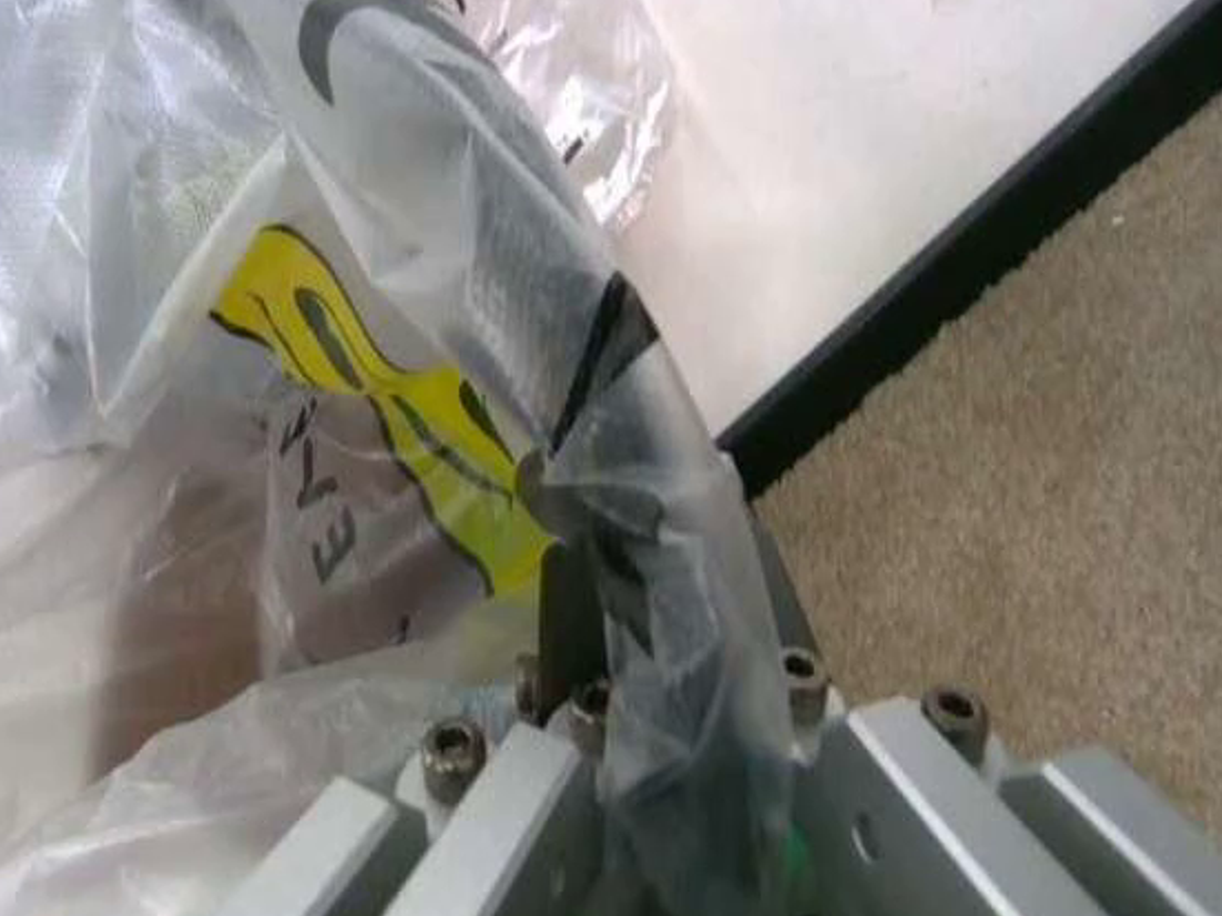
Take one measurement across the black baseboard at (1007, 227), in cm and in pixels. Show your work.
Physical size: about 4.4 cm
Endpoints: (980, 197), (1028, 250)
Apparent size = sqrt((1028 - 980)^2 + (250 - 197)^2) = 72 px
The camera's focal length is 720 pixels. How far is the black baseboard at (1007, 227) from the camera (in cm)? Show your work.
Depth = focal length * physical size / apparent size = 720 * 4.4 / 72 = 44.0 cm
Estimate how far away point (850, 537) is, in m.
0.441
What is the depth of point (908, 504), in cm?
42.8
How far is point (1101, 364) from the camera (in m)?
0.396
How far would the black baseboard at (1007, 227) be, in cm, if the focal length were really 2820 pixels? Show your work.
Depth = focal length * physical size / apparent size = 2820 * 4.4 / 72 = 172.3 cm
